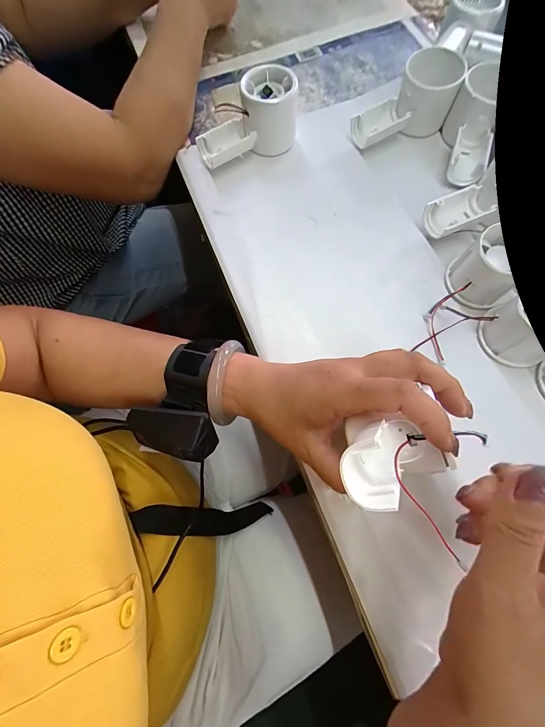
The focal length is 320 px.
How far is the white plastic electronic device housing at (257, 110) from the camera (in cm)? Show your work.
Endpoints: (265, 64), (265, 156)
Real span ~ 9.8 cm
Span in pixels = 156 - 64 = 92 px
Distance from the camera = focal length * real span / span in pixels = 320 * 9.8 / 92 = 34.1 cm
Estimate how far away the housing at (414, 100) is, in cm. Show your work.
Endpoints: (454, 51), (360, 150)
Real span ~ 14.8 cm
Span in pixels = sqrt((454 - 360)**2 + (150 - 51)**2) = 137 px
Distance from the camera = focal length * real span / span in pixels = 320 * 14.8 / 137 = 34.6 cm
